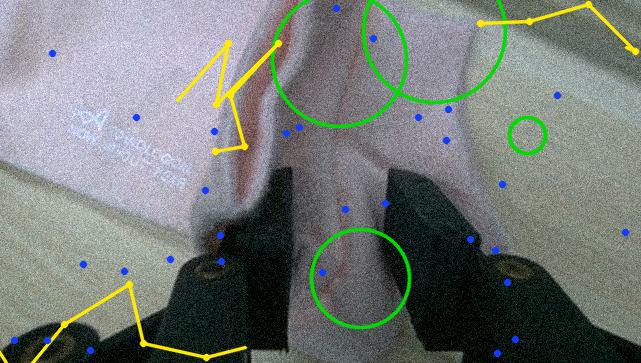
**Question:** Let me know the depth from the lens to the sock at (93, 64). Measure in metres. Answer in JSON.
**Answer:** {"estimate_m": 0.106}

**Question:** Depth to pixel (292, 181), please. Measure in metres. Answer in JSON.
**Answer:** {"estimate_m": 0.093}

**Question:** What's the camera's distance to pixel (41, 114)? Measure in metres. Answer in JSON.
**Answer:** {"estimate_m": 0.109}

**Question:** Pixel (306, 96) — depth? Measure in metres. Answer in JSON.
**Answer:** {"estimate_m": 0.096}

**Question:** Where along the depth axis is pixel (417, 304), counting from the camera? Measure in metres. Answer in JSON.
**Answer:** {"estimate_m": 0.077}

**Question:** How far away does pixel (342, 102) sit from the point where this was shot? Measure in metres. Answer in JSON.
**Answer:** {"estimate_m": 0.099}

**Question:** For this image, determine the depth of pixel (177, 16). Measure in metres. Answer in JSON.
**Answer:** {"estimate_m": 0.104}

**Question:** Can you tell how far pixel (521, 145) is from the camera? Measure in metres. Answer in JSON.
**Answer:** {"estimate_m": 0.113}

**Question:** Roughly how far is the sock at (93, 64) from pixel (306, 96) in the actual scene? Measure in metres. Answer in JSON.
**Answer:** {"estimate_m": 0.058}

